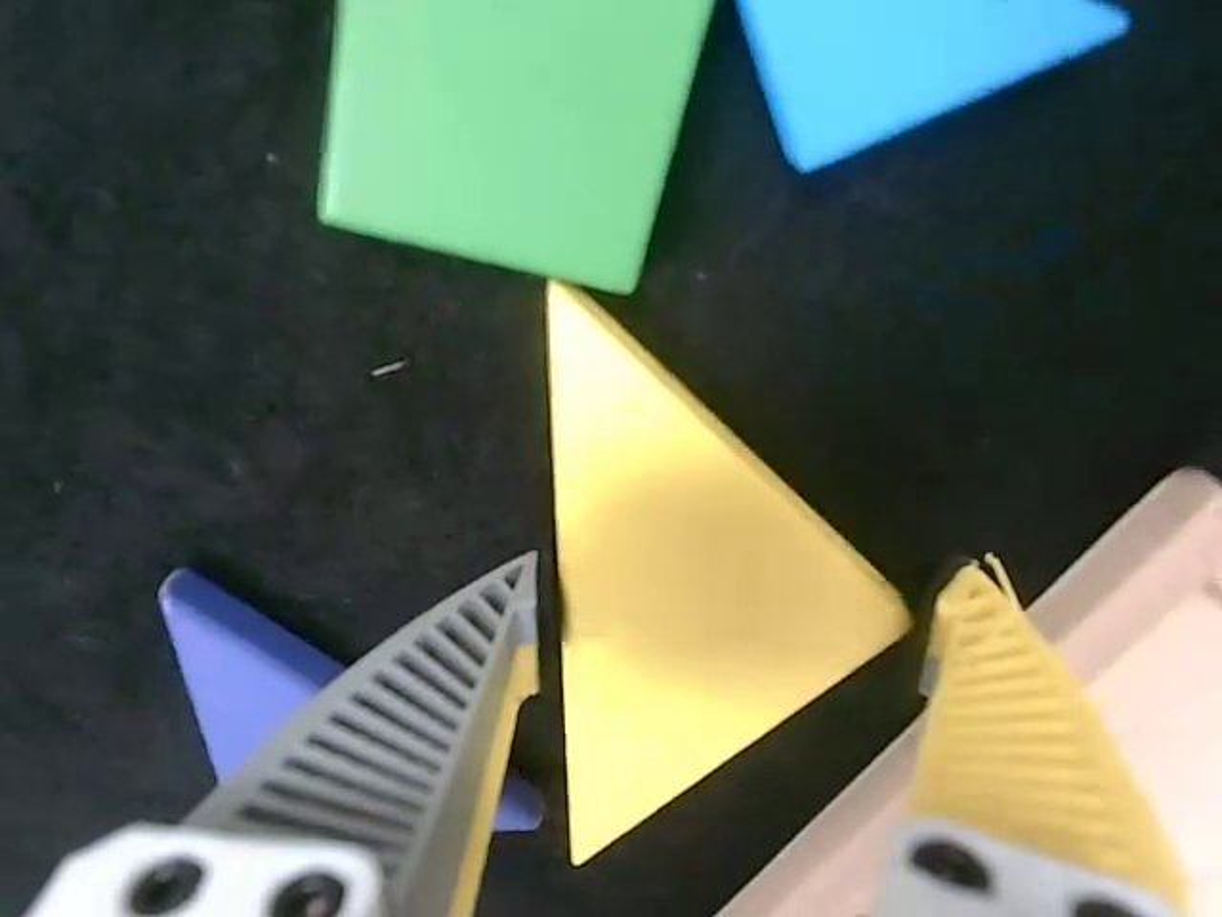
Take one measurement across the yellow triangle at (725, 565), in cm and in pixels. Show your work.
Actual size ≈ 4.0 cm
Opposite edges: (559, 573), (862, 559)
Size in the image = √((862 − 559)² + (573 − 559)²) = 303 px
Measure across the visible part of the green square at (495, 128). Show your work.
Actual size ≈ 3.6 cm
Opposite edges: (329, 112), (673, 147)
Size in the image = √((673 − 329)² + (147 − 112)²) = 346 px
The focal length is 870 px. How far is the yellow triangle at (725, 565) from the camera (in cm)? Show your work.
Distance from the camera = focal length × actual size ÷ size in the image = 870 × 4.0 ÷ 303 = 11.5 cm
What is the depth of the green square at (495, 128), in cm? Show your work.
Distance from the camera = focal length × actual size ÷ size in the image = 870 × 3.6 ÷ 346 = 9.1 cm
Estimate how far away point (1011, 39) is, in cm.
8.9
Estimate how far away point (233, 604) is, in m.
0.127
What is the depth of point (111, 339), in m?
0.112
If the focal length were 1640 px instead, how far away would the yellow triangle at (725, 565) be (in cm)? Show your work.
Distance from the camera = focal length × actual size ÷ size in the image = 1640 × 4.0 ÷ 303 = 21.7 cm
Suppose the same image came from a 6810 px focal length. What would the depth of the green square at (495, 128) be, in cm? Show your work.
Distance from the camera = focal length × actual size ÷ size in the image = 6810 × 3.6 ÷ 346 = 70.9 cm
